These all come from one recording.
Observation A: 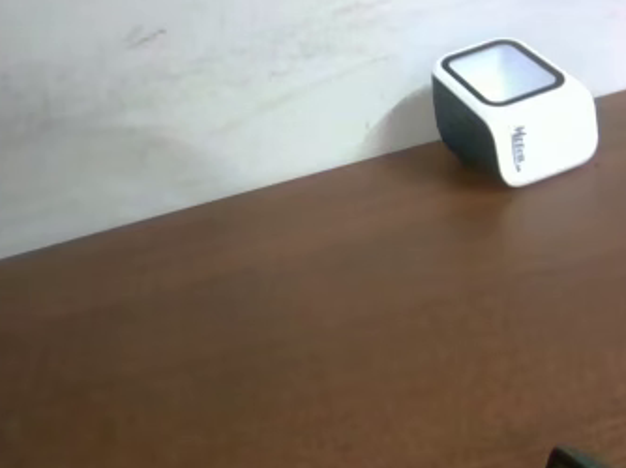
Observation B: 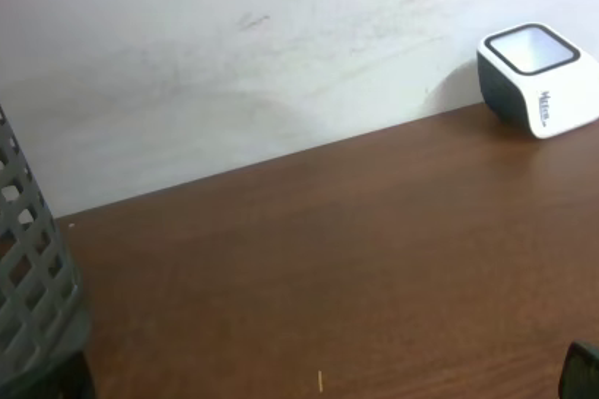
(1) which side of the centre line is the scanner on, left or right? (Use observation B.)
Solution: right
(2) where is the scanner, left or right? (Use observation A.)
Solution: right
